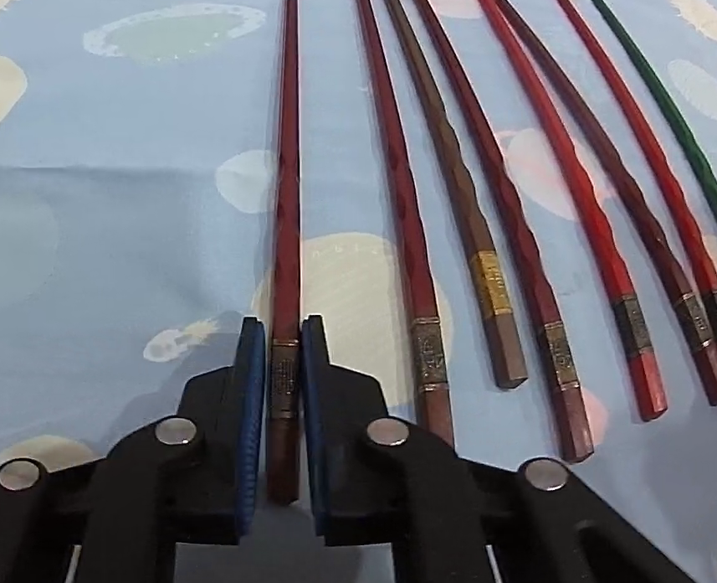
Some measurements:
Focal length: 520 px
How far back from the lens is the spotted blue tablecloth at pixel [30, 174]?
A) 20.5 cm
B) 31.1 cm
C) 13.5 cm
D) 8.9 cm
C)
camera-to-point at [464, 186] minus camera-to-point at [304, 353]?
A) 4.6 cm
B) 2.8 cm
A)
Does the point at [612, 415] lie farther from the camera than the point at [663, 183]?
A) Yes
B) No
B)
Tell me how far it is between the spotted blue tablecloth at pixel [30, 174] and the point at [27, 298].
A) 2.6 cm
B) 1.5 cm
C) 4.4 cm
C)
Which one's further back, the point at [27, 298] or the point at [62, 157]?
A) the point at [62, 157]
B) the point at [27, 298]
A)
Along the viewing direction, how far away is the point at [590, 440]?
A) 13.0 cm
B) 20.6 cm
C) 5.1 cm
D) 8.1 cm
A)
